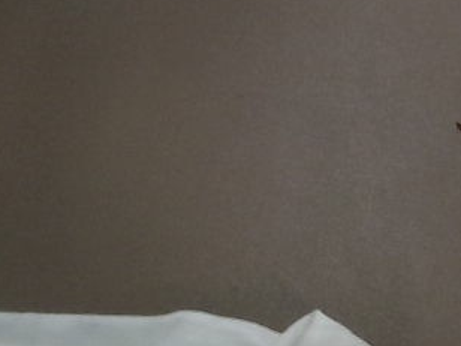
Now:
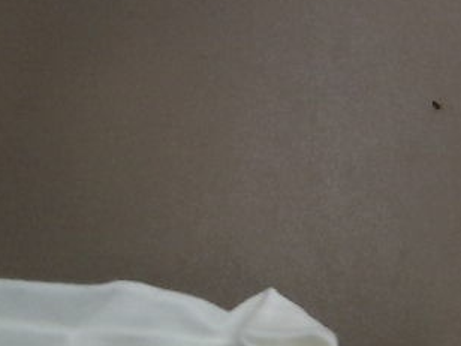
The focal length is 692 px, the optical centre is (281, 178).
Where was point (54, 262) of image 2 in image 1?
[120, 295]
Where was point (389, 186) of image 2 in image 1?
[420, 207]
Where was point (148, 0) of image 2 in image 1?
[188, 47]
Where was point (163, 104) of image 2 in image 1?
[208, 143]
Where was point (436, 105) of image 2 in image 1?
[460, 127]
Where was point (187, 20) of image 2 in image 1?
[224, 62]
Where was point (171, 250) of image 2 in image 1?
[223, 279]
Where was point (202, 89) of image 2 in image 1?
[242, 126]
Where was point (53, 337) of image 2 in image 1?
out of view
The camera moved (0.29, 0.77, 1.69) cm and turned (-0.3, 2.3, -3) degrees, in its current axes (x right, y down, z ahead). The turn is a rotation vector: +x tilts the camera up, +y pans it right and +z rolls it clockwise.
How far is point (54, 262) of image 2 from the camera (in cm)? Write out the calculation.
Same point in image 1: (120, 295)
Lens distortion: small
With the camera's turn undone = (120, 295) rotated by (0.3, -2.3, 3) degrees = (85, 283)
Disparity in x = 85 - 54 = 31 px
Pixels from centre = 85 - 281 = -196 px
Depth = (focal length * move right - pixels from centre * move ahead) / disparity = (692 * 0.29 - (-196) * 1.69) / 31 = (200.68 - (-331.24)) / 31 = 531.92 / 31 = 17.2 cm
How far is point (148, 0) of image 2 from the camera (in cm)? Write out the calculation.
Same point in image 1: (188, 47)
Lens distortion: small
With the camera's turn undone = (188, 47) rotated by (0.3, -2.3, 3) degrees = (167, 37)
Disparity in y = 37 - 0 = 37 px
Pixels from centre = 37 - 178 = -141 px
Depth = (focal length * move down - pixels from centre * move ahead) / disparity = (692 * 0.77 - (-141) * 1.69) / 37 = (532.84 - (-238.29)) / 37 = 771.13 / 37 = 20.8 cm
